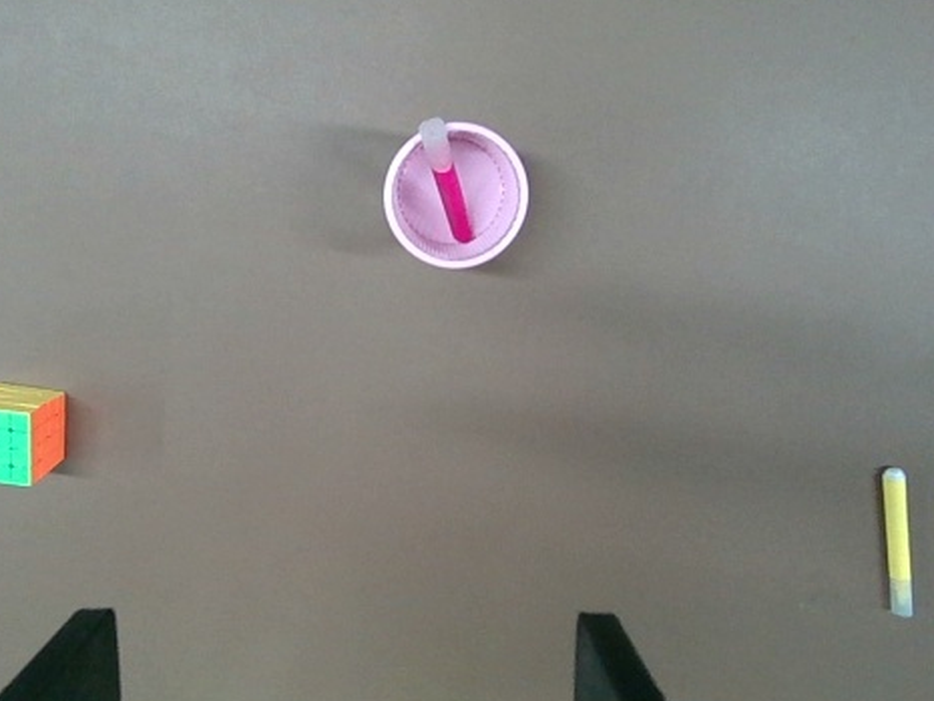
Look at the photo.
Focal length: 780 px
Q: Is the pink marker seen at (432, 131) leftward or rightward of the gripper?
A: right
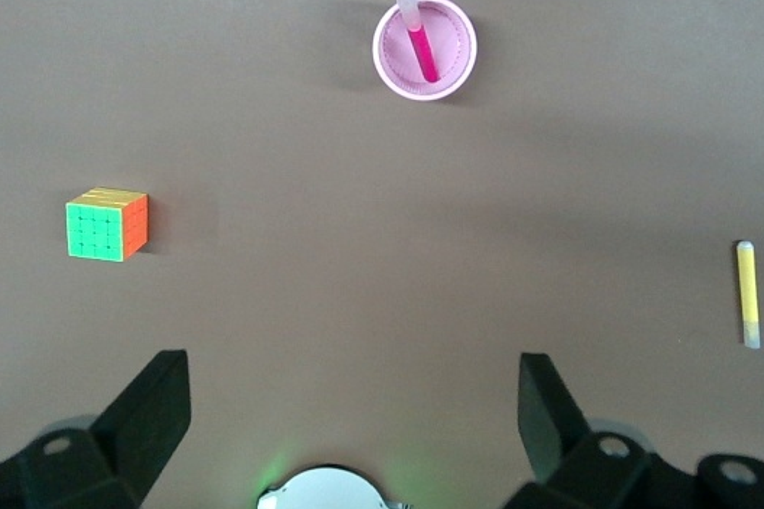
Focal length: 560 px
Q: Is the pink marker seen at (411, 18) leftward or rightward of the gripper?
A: right
